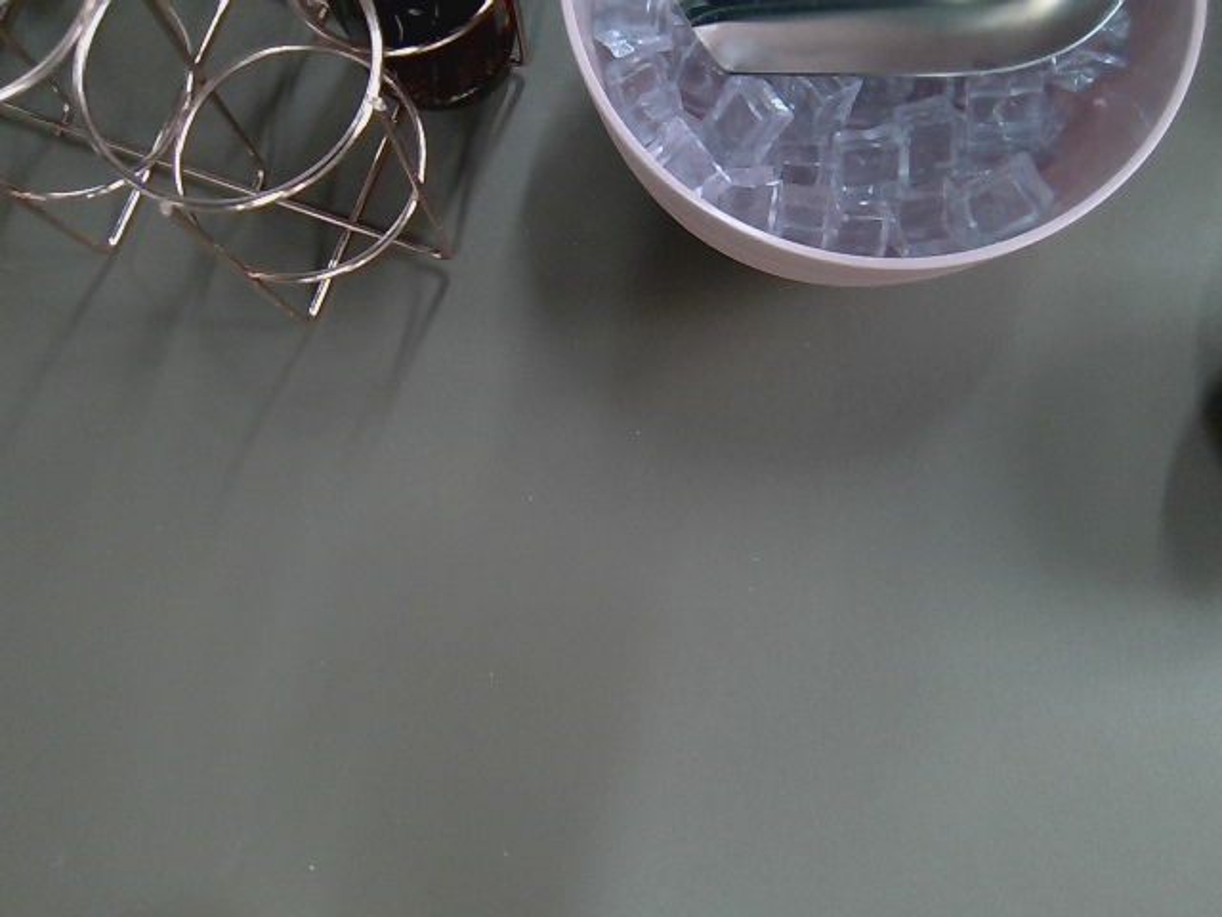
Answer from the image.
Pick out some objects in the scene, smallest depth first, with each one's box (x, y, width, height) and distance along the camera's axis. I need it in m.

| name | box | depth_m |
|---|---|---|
| pink bowl | [561, 0, 646, 287] | 0.284 |
| clear ice cube | [953, 153, 101, 92] | 0.298 |
| clear ice cube | [649, 117, 75, 72] | 0.302 |
| clear ice cube | [1048, 46, 80, 48] | 0.303 |
| clear ice cube | [701, 166, 80, 65] | 0.303 |
| clear ice cube | [701, 76, 91, 90] | 0.305 |
| clear ice cube | [603, 55, 79, 90] | 0.305 |
| clear ice cube | [769, 76, 92, 86] | 0.305 |
| clear ice cube | [964, 69, 88, 93] | 0.305 |
| clear ice cube | [892, 180, 67, 78] | 0.306 |
| clear ice cube | [773, 166, 59, 80] | 0.306 |
| clear ice cube | [848, 76, 68, 54] | 0.307 |
| clear ice cube | [825, 201, 67, 57] | 0.307 |
| clear ice cube | [894, 96, 70, 89] | 0.307 |
| clear ice cube | [829, 124, 74, 75] | 0.307 |
| clear ice cube | [674, 40, 53, 78] | 0.308 |
| dark brown glass | [334, 0, 182, 109] | 0.331 |
| metal wire cup rack | [0, 0, 451, 321] | 0.369 |

